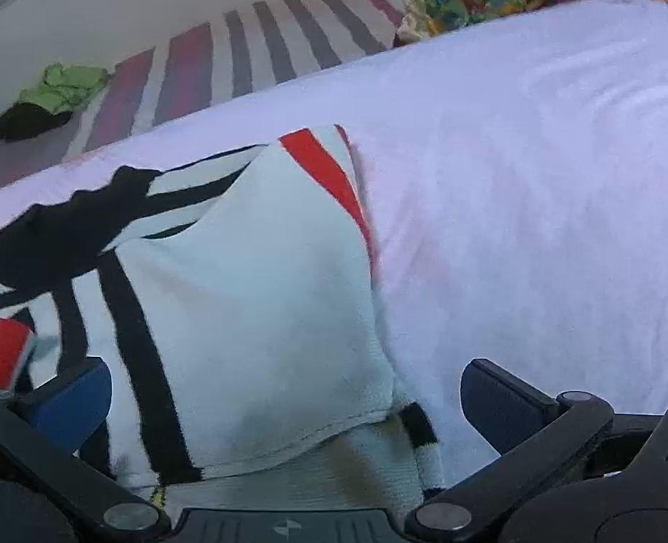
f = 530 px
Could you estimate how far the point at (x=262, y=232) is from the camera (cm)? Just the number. 27.5
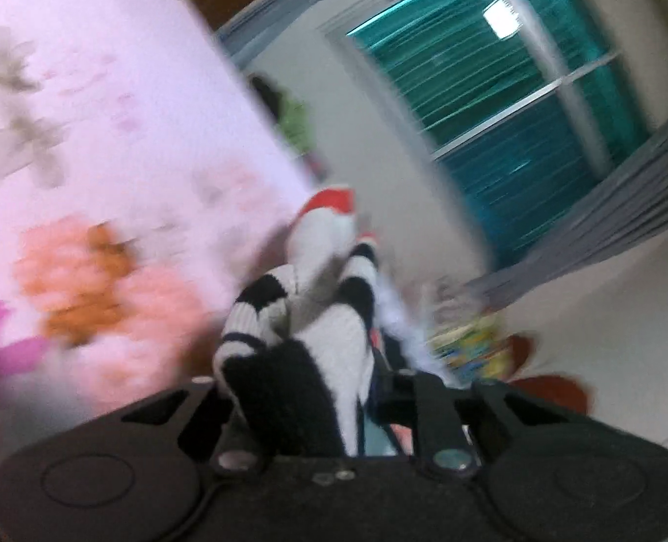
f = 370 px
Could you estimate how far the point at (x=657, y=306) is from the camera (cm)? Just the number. 135.5
